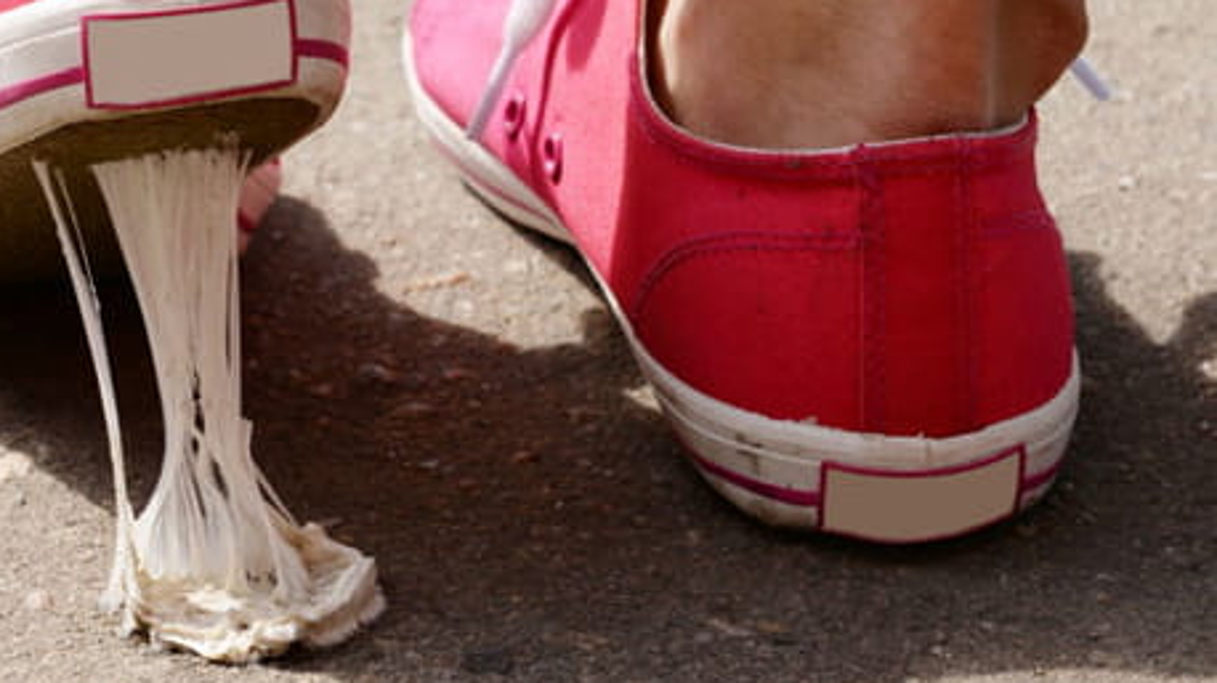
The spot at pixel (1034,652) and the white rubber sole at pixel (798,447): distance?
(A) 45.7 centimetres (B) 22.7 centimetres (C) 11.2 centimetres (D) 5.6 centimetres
D
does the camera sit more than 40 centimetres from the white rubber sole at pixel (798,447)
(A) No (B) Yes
B
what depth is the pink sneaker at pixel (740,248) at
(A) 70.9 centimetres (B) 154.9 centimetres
A
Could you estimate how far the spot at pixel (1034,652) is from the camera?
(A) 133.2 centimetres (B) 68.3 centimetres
B
